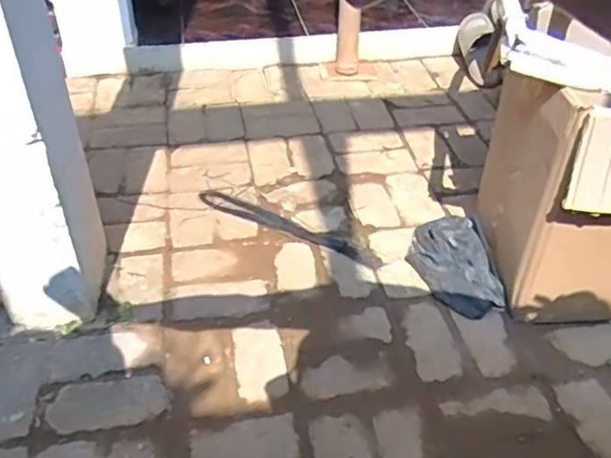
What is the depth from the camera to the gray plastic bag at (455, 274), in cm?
127.7
